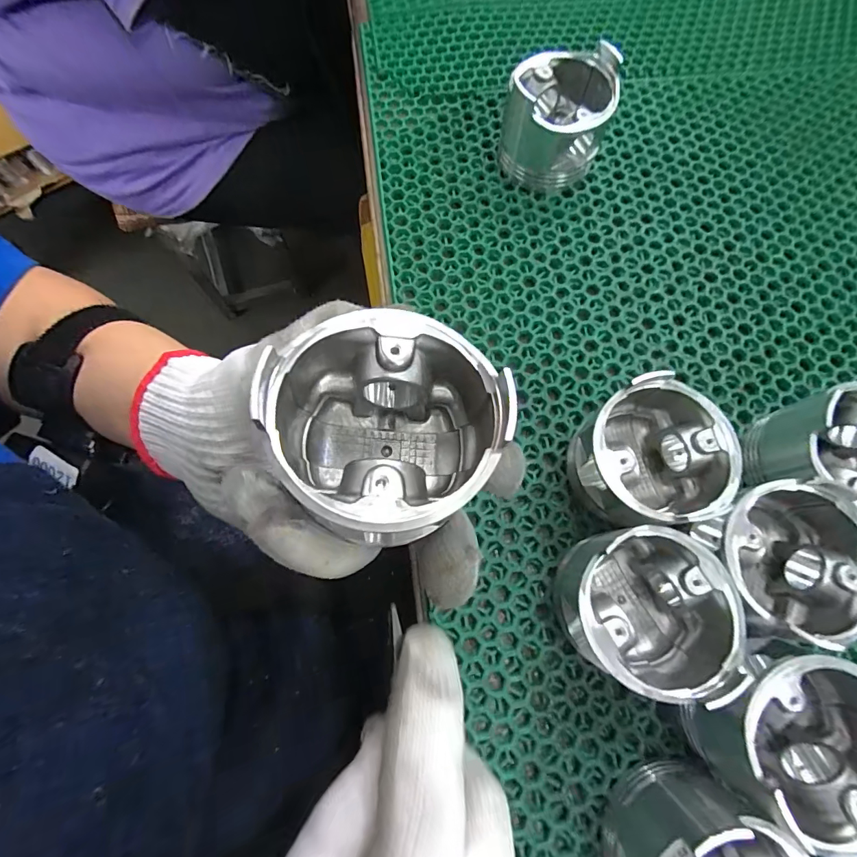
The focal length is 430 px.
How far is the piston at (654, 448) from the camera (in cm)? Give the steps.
Edge pixels: (567, 450), (742, 450)
True size ≈ 9.3 cm
Size in the image = 742 - 567 = 175 px
Distance from the camera = focal length × true size / size in the image = 430 × 9.3 / 175 = 22.9 cm
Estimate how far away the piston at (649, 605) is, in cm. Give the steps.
Edge pixels: (555, 614), (745, 615)
True size ≈ 9.3 cm
Size in the image = √((745 - 555)² + (615 - 614)²) = 190 px
Distance from the camera = focal length × true size / size in the image = 430 × 9.3 / 190 = 21.0 cm
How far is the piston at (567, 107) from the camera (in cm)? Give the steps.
Edge pixels: (554, 51), (554, 192)
True size ≈ 9.8 cm
Size in the image = 192 - 51 = 141 px
Distance from the camera = focal length × true size / size in the image = 430 × 9.8 / 141 = 29.9 cm
